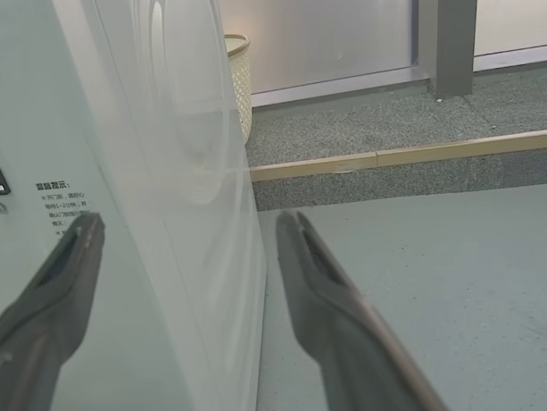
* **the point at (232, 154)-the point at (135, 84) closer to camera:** the point at (135, 84)
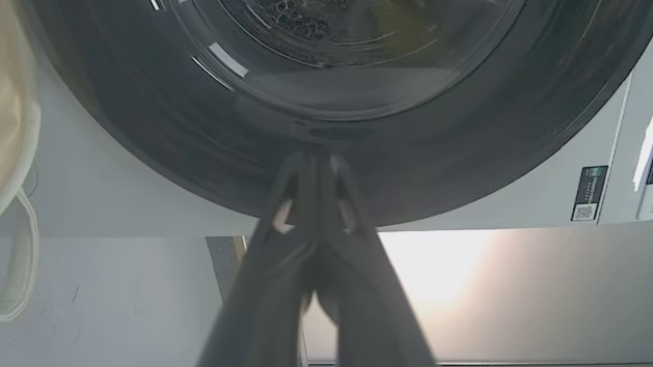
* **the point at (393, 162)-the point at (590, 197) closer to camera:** the point at (393, 162)
